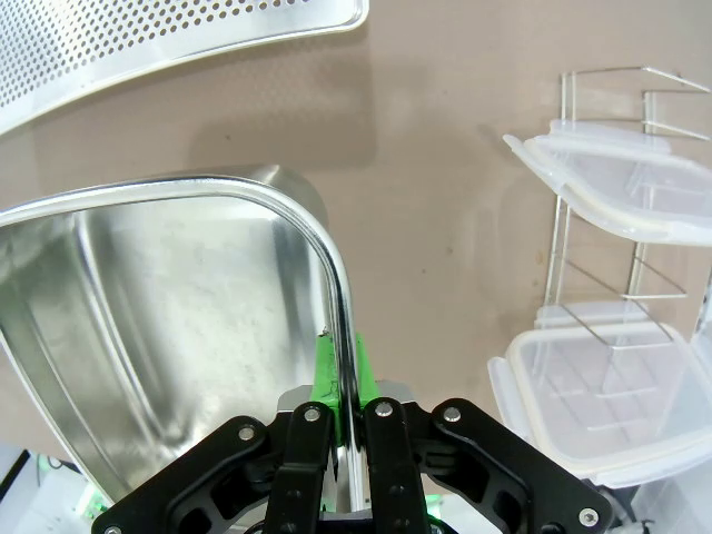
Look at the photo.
> Figure out whether pixel <653, 220> or pixel <569, 434> is nearer the camera.
Pixel <653, 220>
> Compute the depth of pixel <406, 166> in camera coordinates.
29.4 centimetres
> From the camera, how far is pixel <313, 65>?
27.3 centimetres
> What distance is pixel <497, 377> from the camera at?
31.9 centimetres
> Tell me the distance from the camera to pixel <419, 288>.
32.1 centimetres
> Is the camera more than 10 centimetres away from pixel <571, 98>?
Yep
